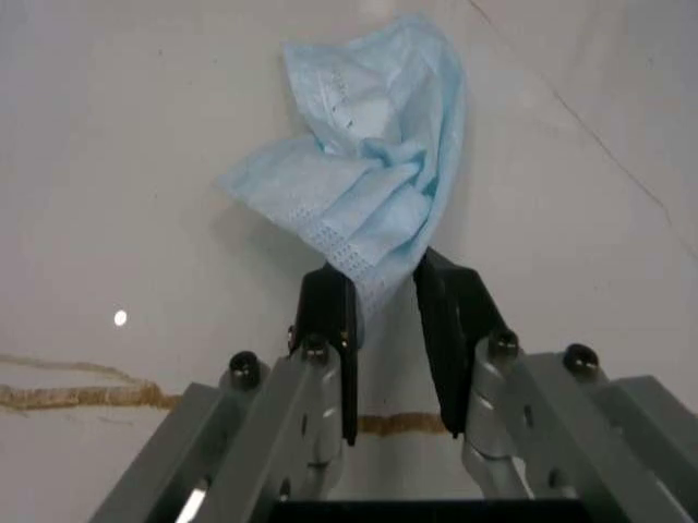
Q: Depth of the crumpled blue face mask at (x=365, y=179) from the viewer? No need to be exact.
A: Looks like 14 centimetres.
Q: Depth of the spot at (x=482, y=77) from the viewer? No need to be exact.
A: Looks like 18 centimetres.
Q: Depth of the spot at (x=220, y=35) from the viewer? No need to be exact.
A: Looks like 19 centimetres.
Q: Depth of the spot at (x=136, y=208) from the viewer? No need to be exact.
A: Looks like 14 centimetres.
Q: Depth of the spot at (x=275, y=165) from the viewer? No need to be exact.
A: Looks like 14 centimetres.
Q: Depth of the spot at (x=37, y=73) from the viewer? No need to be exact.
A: Looks like 17 centimetres.
